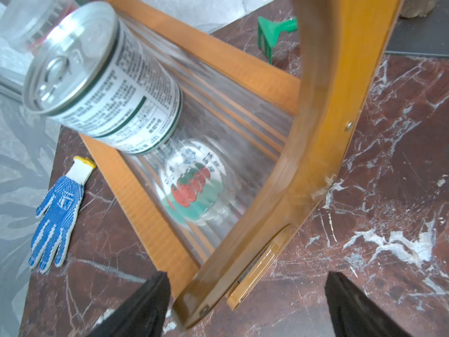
- Should the TCP slide left or right to align with the lid at (66,66)?
- left
- Tell me how far the end effector's fingertips are from the tall tin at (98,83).
- 12.5 cm
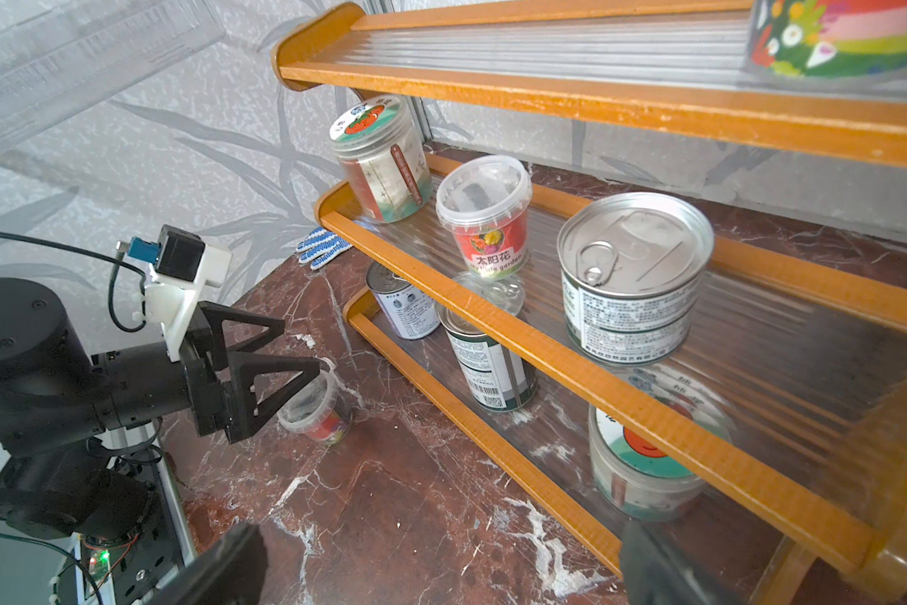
- Should the TCP slide left or right to align with the white-labelled tin at (637,242)?
- right
